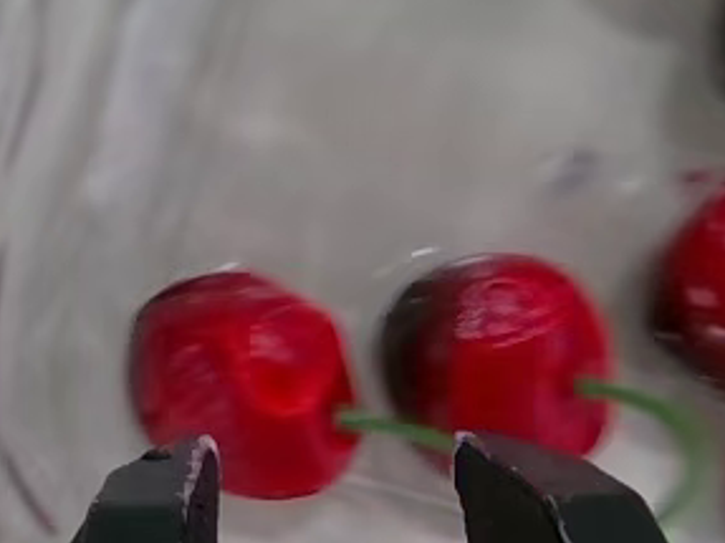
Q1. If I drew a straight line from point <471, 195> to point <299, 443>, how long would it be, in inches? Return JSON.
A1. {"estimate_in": 1.9}

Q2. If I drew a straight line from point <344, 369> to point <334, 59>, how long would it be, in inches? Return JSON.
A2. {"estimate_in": 1.8}

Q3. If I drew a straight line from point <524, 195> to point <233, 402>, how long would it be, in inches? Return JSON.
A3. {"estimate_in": 2.2}

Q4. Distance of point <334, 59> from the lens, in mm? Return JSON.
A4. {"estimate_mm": 144}

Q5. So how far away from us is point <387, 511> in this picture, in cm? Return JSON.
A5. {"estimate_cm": 14.8}

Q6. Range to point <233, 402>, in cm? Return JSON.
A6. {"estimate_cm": 11.8}

